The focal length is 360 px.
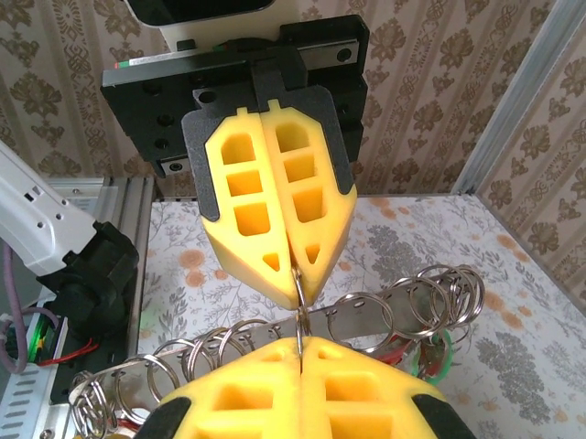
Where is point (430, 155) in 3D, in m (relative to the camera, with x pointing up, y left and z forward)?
(0.145, -0.310, 0.818)

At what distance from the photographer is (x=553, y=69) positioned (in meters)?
0.68

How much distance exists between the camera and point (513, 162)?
30.65 inches

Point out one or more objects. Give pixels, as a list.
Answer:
- flat metal strip [362, 315]

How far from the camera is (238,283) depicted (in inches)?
21.28

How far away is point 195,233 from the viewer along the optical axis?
603 mm

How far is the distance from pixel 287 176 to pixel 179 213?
0.55 meters

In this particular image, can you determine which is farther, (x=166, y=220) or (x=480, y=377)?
(x=166, y=220)

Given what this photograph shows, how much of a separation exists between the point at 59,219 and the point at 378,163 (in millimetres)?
628

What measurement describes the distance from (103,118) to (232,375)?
0.64 meters

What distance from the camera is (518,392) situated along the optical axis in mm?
476

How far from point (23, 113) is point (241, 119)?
0.62 metres

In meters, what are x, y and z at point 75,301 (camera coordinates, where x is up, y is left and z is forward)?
(-0.084, 0.225, 0.361)

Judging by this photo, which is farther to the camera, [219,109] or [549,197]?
[549,197]

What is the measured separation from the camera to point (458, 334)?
0.53m

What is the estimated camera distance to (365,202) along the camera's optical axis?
2.436ft

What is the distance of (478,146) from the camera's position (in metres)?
0.82

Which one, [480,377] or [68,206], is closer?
[68,206]
